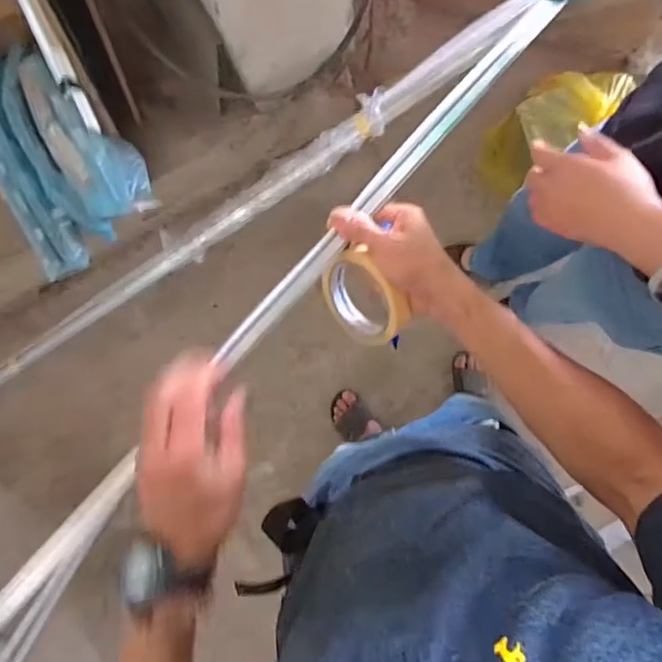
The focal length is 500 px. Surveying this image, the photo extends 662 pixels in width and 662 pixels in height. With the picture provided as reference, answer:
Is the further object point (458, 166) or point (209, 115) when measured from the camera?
point (458, 166)

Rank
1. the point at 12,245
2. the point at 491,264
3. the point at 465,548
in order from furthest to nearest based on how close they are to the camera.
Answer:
the point at 12,245
the point at 491,264
the point at 465,548

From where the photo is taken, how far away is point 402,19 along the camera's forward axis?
1.446 meters

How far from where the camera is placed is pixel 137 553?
0.365 meters

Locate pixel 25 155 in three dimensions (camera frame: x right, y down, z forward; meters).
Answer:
(-0.647, -0.377, 1.145)

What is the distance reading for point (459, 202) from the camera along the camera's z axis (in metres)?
1.426

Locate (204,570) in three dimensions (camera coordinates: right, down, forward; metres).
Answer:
(-0.092, 0.179, 0.386)

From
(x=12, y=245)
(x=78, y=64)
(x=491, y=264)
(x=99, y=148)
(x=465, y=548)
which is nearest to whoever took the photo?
(x=465, y=548)

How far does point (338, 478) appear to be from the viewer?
0.549m

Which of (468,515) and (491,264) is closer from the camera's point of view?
(468,515)

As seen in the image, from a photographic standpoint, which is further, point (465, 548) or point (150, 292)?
point (150, 292)

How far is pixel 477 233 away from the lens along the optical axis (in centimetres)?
144.0

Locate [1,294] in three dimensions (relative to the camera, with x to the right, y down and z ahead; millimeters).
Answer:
(-873, -97, 1441)

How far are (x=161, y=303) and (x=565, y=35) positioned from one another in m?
1.384

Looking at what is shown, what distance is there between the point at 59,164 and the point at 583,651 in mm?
1259

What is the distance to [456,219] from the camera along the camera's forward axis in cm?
146.1

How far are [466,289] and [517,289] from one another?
0.937 metres

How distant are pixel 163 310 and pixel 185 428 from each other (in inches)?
47.40

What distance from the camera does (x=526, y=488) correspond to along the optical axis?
1.400 feet

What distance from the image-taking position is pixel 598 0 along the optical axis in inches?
49.68

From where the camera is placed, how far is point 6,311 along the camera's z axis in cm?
147.6

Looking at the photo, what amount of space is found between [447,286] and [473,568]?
0.221m

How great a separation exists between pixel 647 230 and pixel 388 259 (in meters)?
0.213
